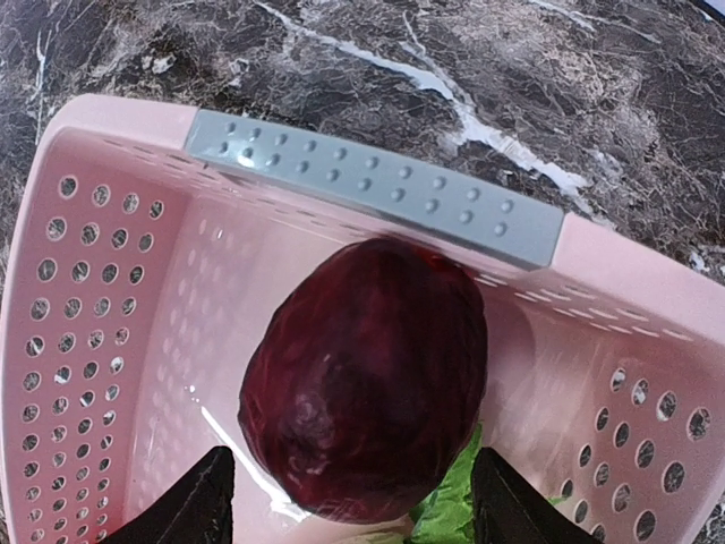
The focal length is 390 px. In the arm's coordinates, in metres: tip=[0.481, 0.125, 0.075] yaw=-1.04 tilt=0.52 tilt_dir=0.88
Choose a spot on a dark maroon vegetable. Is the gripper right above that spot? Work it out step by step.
Dark maroon vegetable: pixel (364, 385)
Going straight down, the gripper lands at: (353, 469)
Offset right in the picture: about 0.006 m
Offset up in the picture: about 0.028 m
Picture right, in the arm's axes = (cos(yaw), sin(yaw)) = (cos(-1.04), sin(-1.04)) = (0.506, -0.862)
Picture up, in the arm's axes = (-sin(yaw), cos(yaw)) = (0.862, 0.506)
Move = offset right * picture right + offset up * picture up = 0.006 * (0.506, -0.862) + 0.028 * (0.862, 0.506) = (0.027, 0.009) m
Goal = tip + move = (0.481, 0.125) + (0.027, 0.009) = (0.508, 0.134) m
Length of the move = sqrt(0.027^2 + 0.009^2) = 0.028 m
Lined up (within 0.02 m)? 0.028 >= 0.02, so no
